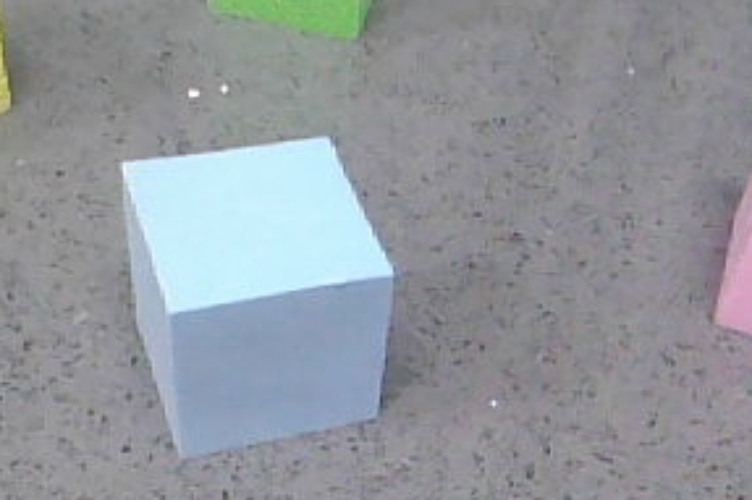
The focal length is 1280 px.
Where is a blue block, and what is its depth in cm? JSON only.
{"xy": [260, 273], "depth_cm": 33.1}
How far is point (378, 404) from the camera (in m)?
0.377
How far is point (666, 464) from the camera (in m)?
0.385
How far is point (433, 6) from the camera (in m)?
0.530
